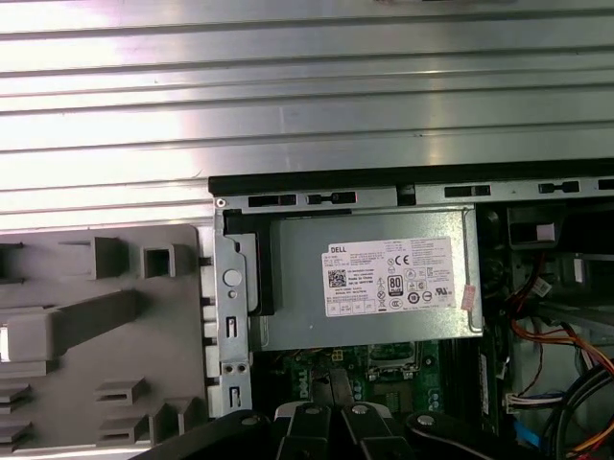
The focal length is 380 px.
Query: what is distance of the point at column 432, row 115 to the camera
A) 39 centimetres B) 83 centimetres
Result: A
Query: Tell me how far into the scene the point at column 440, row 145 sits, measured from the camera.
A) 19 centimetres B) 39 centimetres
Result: B
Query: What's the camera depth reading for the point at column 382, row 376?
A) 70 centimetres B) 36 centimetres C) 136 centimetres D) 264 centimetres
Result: B
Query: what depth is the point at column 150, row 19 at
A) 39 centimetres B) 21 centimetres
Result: A
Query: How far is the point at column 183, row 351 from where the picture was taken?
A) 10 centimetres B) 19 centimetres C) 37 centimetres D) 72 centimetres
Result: C
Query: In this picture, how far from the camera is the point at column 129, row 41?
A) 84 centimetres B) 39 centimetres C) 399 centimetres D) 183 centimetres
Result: B
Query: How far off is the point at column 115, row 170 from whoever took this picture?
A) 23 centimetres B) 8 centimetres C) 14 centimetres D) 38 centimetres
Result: D
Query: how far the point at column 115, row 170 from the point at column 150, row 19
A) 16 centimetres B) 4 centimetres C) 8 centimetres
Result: A
